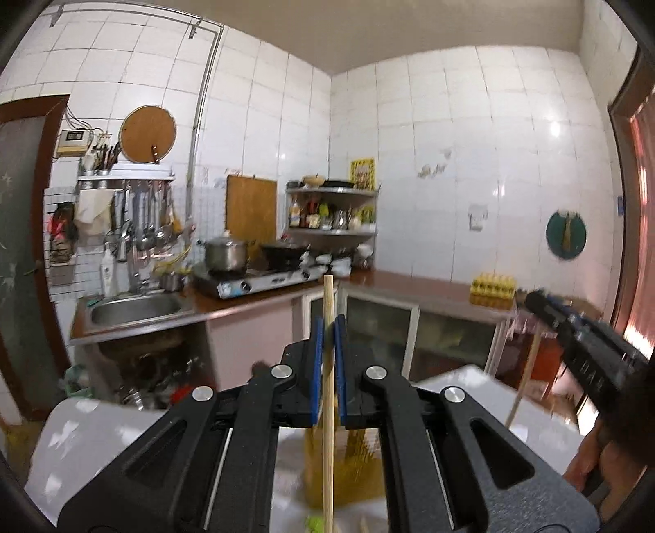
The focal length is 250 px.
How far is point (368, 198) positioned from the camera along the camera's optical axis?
2.059 m

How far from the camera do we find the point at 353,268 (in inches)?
82.27

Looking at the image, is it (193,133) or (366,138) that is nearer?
(193,133)

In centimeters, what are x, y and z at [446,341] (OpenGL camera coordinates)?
(66.8, -44.9, -125.8)

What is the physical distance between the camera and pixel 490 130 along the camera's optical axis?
4.500 ft

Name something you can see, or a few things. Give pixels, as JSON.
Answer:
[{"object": "thin wooden stick", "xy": [328, 431]}]

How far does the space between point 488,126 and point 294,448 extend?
2.062m

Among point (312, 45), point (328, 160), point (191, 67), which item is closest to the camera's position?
point (191, 67)

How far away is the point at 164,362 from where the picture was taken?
45.18 inches

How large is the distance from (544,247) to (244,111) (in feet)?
7.587

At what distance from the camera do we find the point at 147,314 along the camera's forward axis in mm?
844

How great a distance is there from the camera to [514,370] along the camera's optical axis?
4.115ft

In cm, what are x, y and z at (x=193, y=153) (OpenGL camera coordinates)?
(-82.1, 66.4, -129.8)

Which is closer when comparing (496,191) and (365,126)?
(496,191)

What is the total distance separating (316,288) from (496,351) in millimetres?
1080

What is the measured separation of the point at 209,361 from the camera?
1007 millimetres

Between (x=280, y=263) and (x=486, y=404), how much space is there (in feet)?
4.310

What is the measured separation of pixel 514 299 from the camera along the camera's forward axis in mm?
1197
